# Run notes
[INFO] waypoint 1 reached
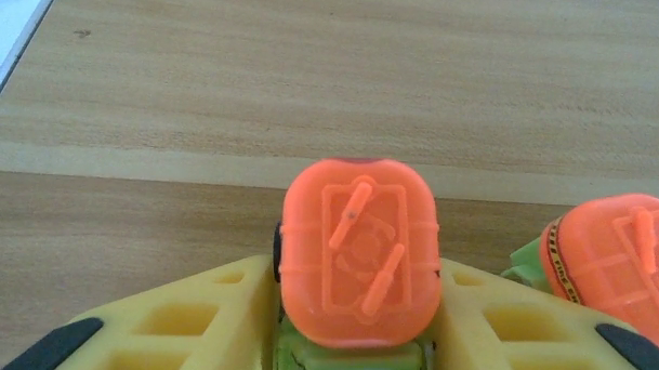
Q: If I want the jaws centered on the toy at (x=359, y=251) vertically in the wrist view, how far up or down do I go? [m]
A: Up 0.025 m.
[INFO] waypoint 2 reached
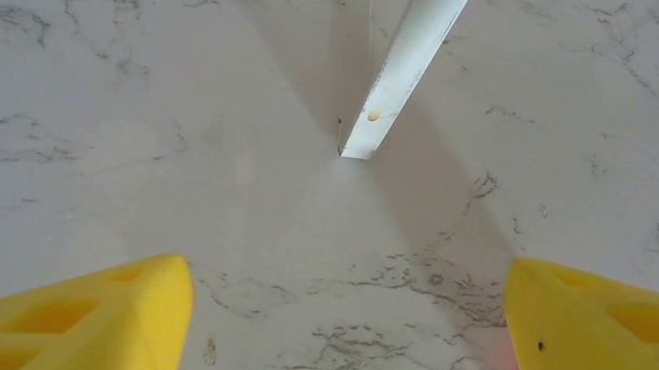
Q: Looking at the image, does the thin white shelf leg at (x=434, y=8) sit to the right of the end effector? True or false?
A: True.
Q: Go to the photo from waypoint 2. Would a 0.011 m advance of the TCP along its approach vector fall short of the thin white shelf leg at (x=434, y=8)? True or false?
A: True.
